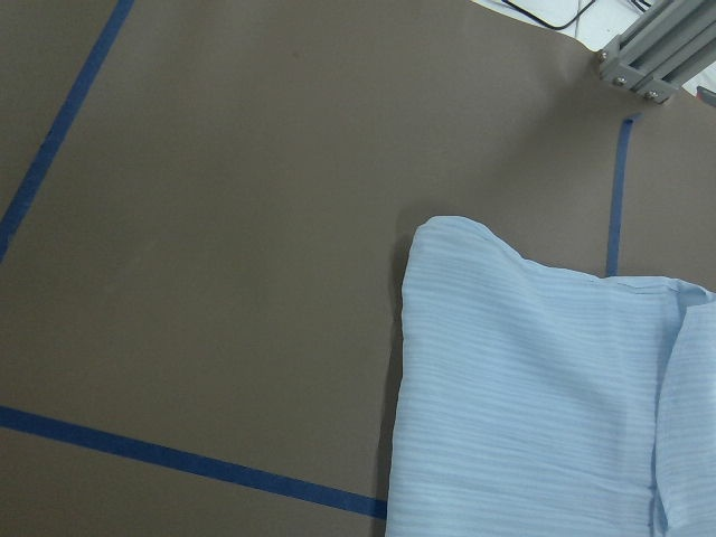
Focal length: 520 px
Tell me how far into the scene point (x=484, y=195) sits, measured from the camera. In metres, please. 0.38 metres.
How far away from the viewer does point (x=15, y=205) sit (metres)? 0.30 metres.
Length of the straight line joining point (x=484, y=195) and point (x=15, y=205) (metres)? 0.31 metres.
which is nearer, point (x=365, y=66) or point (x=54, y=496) Point (x=54, y=496).
